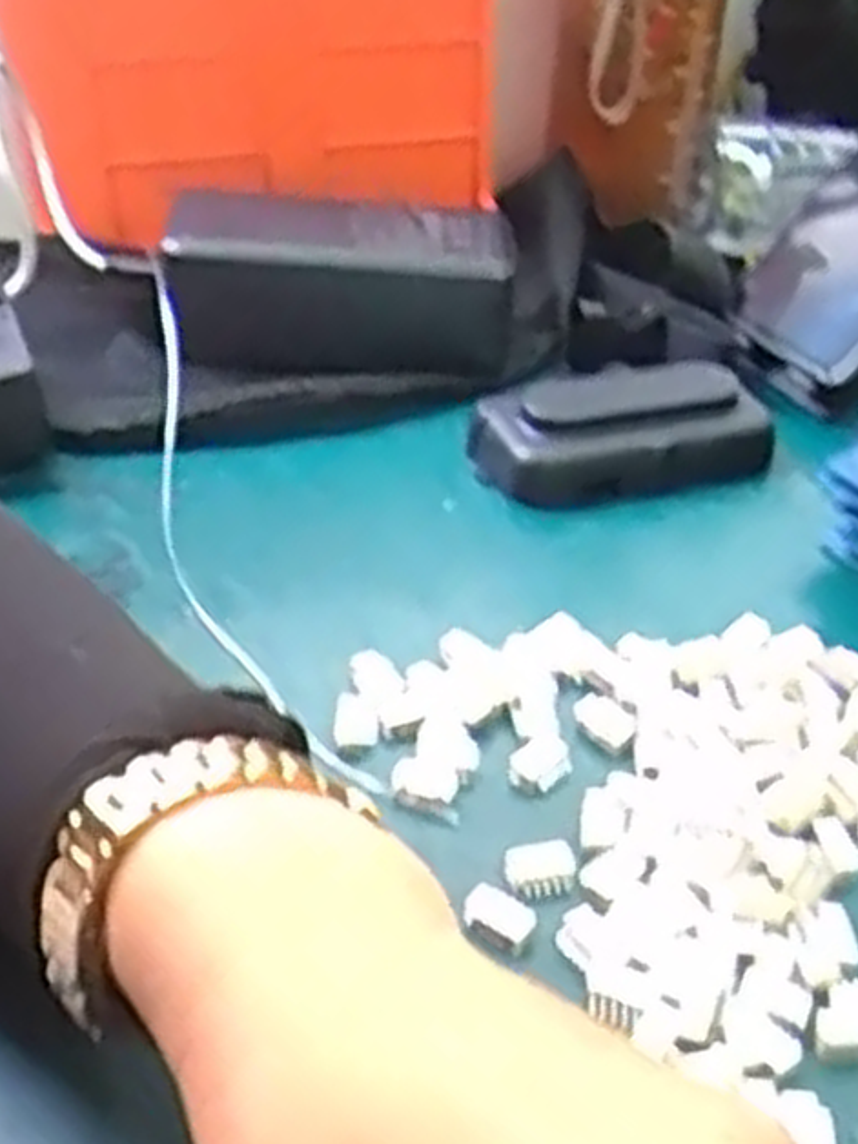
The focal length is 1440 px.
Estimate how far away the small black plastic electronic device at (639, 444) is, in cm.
50.4
